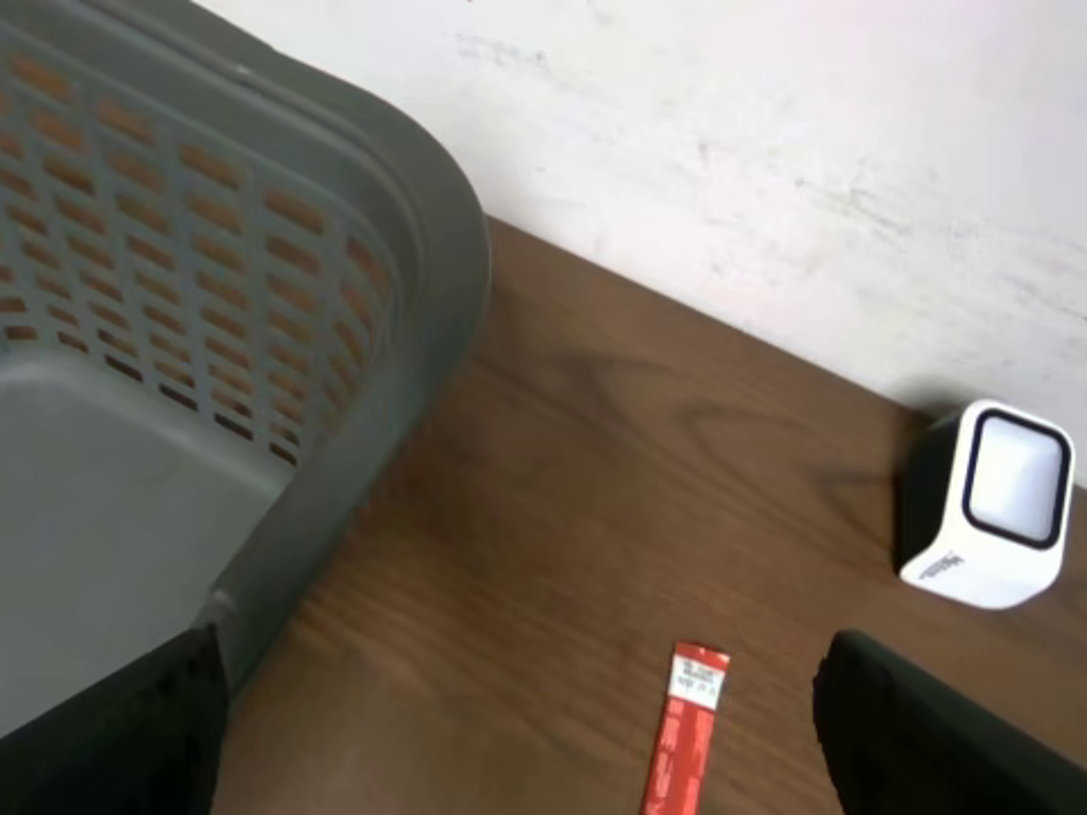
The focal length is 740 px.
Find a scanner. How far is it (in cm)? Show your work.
Position in the image: (988, 503)
Opposite edges: (972, 605), (995, 402)
Size in the image = √((995 − 972)² + (605 − 402)²) = 204 px
Real size ≈ 14.2 cm
Depth = focal length × real size ÷ size in the image = 740 × 14.2 ÷ 204 = 51.5 cm
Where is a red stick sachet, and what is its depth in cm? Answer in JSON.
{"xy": [689, 725], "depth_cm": 43.5}
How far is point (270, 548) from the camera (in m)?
0.160
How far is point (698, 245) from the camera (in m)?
0.555
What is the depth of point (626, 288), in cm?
59.4
